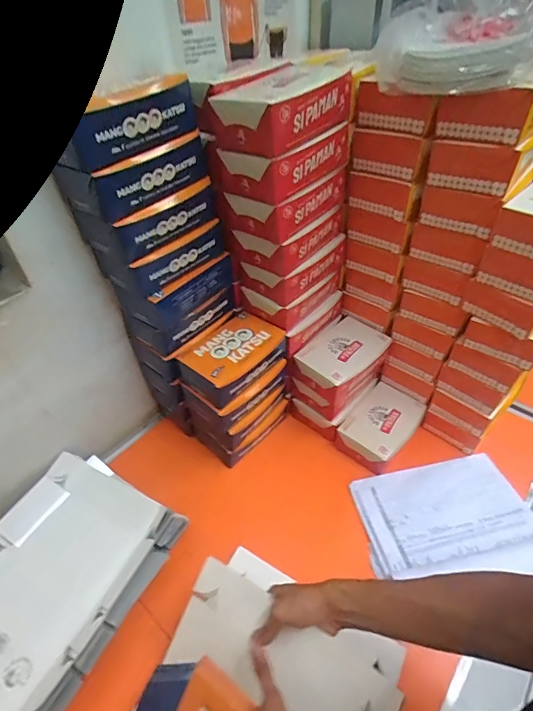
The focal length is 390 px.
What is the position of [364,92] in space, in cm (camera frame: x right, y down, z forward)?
(13.9, -37.2, 55.5)

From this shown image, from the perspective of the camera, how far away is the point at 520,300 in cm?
59.7

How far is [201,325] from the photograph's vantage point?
2.334 ft

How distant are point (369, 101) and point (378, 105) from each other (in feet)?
0.054

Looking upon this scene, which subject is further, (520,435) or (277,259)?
(520,435)

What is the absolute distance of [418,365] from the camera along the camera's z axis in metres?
0.813

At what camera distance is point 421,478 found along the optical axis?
0.764m

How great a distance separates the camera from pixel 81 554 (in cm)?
66.9

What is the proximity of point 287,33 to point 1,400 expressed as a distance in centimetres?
79.0

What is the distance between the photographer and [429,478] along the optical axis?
765 mm

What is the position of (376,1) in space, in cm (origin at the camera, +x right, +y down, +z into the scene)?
(18.1, -58.1, 64.2)

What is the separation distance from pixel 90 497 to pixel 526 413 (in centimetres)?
94.4

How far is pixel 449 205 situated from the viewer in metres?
0.602

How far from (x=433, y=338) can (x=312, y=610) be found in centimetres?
51.2

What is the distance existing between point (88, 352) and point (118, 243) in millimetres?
268

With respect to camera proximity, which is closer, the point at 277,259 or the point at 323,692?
the point at 323,692

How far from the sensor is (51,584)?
2.069 ft

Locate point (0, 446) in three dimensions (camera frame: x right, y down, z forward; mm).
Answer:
(-450, 155, 661)

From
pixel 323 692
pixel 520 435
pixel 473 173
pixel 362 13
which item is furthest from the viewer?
pixel 520 435

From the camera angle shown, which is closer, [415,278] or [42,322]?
[42,322]

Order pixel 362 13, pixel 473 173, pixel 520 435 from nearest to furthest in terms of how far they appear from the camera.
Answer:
pixel 473 173, pixel 362 13, pixel 520 435

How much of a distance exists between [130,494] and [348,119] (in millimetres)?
738

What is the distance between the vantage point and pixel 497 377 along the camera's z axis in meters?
0.694
